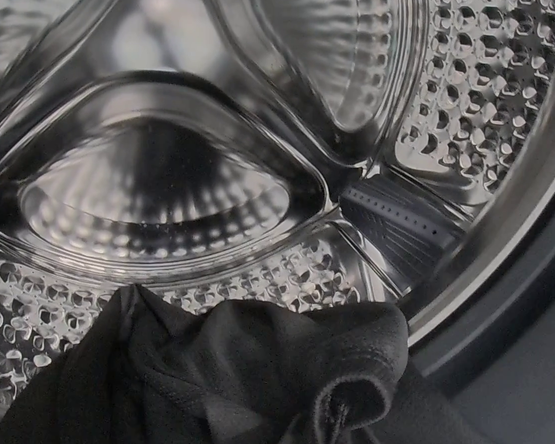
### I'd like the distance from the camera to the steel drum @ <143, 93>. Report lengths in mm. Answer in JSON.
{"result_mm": 193}

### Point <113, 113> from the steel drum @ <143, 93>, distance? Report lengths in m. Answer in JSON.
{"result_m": 0.030}

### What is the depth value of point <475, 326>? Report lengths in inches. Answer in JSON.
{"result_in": 3.1}

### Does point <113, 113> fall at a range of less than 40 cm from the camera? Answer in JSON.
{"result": true}

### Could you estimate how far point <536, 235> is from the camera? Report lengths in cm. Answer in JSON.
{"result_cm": 7.2}

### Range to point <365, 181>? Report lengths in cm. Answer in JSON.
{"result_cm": 29.0}

